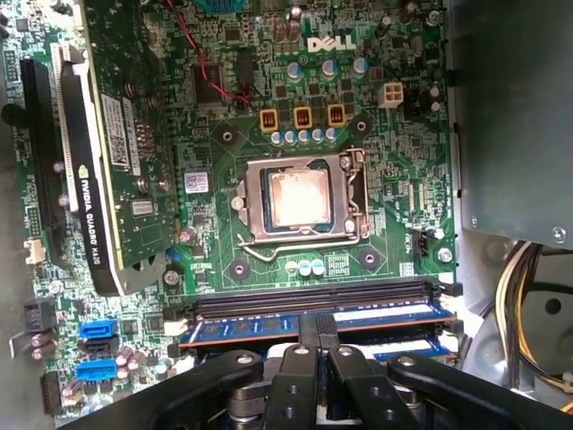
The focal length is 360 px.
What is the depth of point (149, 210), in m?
0.157
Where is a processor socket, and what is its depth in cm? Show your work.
Position in the image: (291, 199)
Edge pixels: (236, 210), (365, 196)
Apparent size = √((365 - 236)² + (210 - 196)²) = 130 px
Real size ≈ 7.3 cm
Distance from the camera = focal length × real size / apparent size = 360 × 7.3 / 130 = 20.2 cm
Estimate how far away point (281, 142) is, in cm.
19.5
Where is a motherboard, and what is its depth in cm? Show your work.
Position in the image: (260, 150)
Edge pixels: (23, 209), (451, 190)
Apparent size = √((451 - 23)² + (209 - 190)²) = 428 px
Real size ≈ 24.4 cm
Distance from the camera = focal length × real size / apparent size = 360 × 24.4 / 428 = 20.5 cm
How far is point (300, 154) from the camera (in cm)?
19.8
